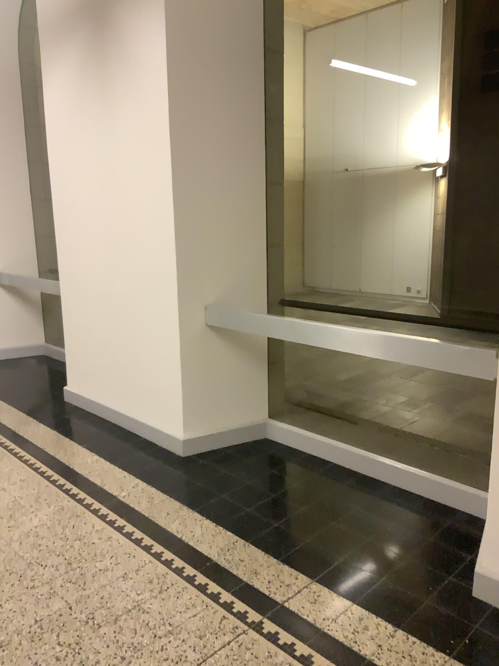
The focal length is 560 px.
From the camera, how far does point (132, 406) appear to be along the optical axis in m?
3.96

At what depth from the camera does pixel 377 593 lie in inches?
87.6

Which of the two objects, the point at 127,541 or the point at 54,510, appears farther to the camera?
the point at 54,510

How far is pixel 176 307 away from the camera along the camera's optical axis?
3410 mm

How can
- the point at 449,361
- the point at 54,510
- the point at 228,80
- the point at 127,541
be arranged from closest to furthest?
the point at 449,361, the point at 127,541, the point at 54,510, the point at 228,80

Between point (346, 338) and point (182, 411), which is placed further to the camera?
point (182, 411)

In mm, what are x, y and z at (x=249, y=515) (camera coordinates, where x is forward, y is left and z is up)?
(2812, -5, -958)

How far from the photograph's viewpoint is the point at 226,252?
351 cm

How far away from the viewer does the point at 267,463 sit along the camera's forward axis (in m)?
3.41

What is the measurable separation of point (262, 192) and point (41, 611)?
2.54 meters

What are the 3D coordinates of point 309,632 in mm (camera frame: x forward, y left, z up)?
(2027, -222, -1117)

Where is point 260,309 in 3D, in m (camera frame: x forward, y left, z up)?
(3.62, -0.07, 0.10)

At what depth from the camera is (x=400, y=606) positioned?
2148 mm

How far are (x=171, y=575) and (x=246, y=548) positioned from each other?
36 centimetres

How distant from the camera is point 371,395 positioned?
461cm

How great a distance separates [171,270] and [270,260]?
2.16ft

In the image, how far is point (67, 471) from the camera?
335 centimetres

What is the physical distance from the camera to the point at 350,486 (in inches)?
122

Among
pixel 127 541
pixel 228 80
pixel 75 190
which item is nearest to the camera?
pixel 127 541

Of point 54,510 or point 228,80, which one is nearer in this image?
point 54,510

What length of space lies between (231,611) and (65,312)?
2.95m

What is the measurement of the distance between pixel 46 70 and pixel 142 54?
1316mm

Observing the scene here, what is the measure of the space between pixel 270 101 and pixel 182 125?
606 mm
